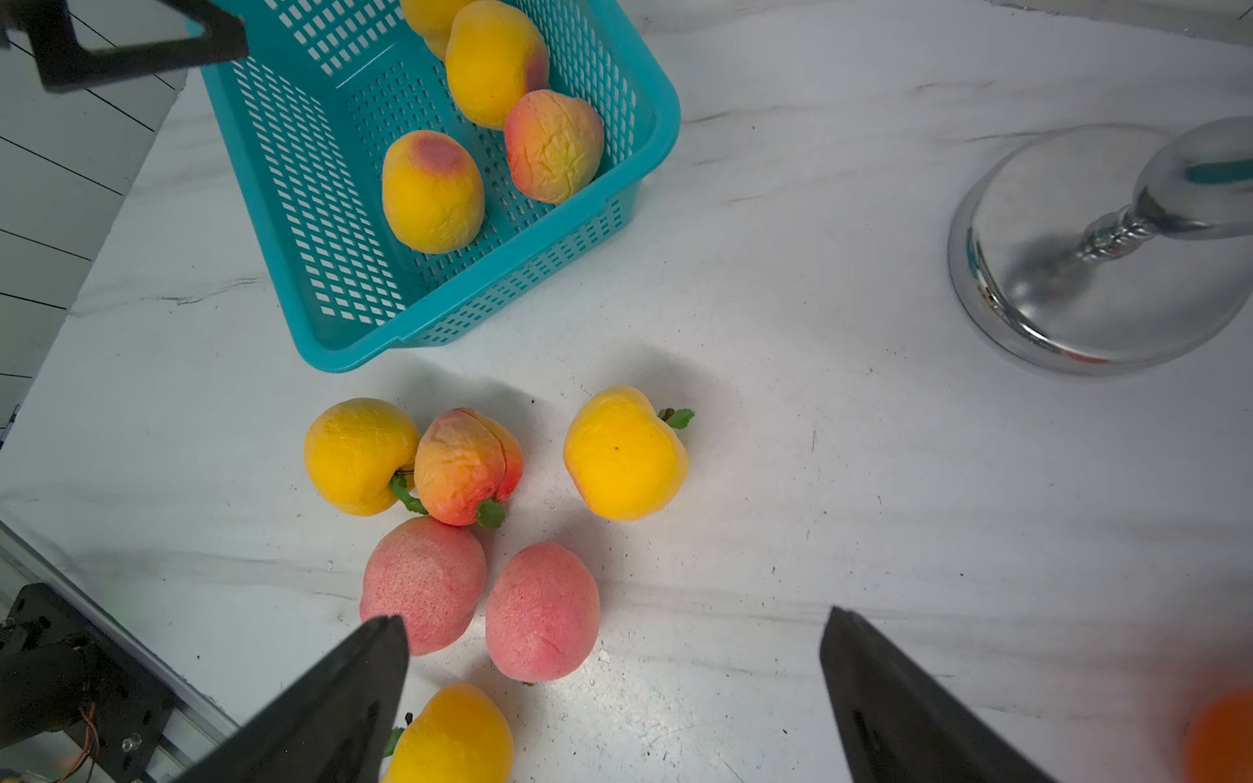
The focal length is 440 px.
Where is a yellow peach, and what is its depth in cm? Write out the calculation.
Location: (433, 181)
Edge pixels: (382, 192), (483, 192)
Size in pixels = 483 − 382 = 101 px
True size ≈ 6.9 cm
Distance = focal length × true size / size in pixels = 440 × 6.9 / 101 = 30.1 cm
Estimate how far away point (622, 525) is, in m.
0.314
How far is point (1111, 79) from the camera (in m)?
0.296
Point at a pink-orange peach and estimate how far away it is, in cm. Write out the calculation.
Location: (545, 596)
Edge pixels: (487, 613), (599, 613)
Size in pixels = 599 − 487 = 112 px
True size ≈ 6.7 cm
Distance = focal length × true size / size in pixels = 440 × 6.7 / 112 = 26.3 cm
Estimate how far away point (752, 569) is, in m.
0.293
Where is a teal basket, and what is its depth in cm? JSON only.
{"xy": [341, 83], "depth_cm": 42.3}
